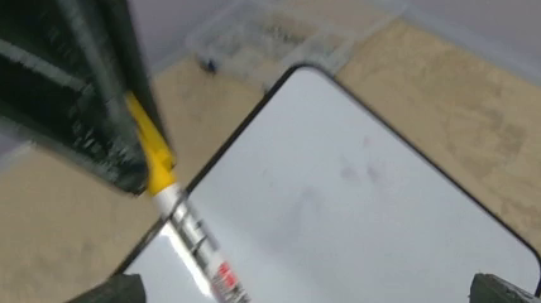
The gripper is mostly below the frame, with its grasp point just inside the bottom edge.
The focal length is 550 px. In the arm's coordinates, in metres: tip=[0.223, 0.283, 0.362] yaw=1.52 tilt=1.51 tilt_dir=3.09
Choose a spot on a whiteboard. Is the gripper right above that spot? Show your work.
Whiteboard: pixel (357, 240)
Going straight down, the gripper lands: below the image
Error right in the image: about 0.024 m
Error up in the image: about 0.174 m
Image right, in the arm's axes = (cos(yaw), sin(yaw)) = (cos(1.52), sin(1.52)) = (0.051, 0.999)
Image up, in the arm's axes = (-sin(yaw), cos(yaw)) = (-0.999, 0.051)
Move = error right * image right + error up * image up = 0.024 * (0.051, 0.999) + 0.174 * (-0.999, 0.051) = (-0.173, 0.033) m
Target = tip + move = (0.223, 0.283) + (-0.173, 0.033) = (0.050, 0.316) m
Length of the move = sqrt((-0.173)^2 + 0.033^2) = 0.176 m
Lined up (within 0.02 m)? 0.176 >= 0.02, so no
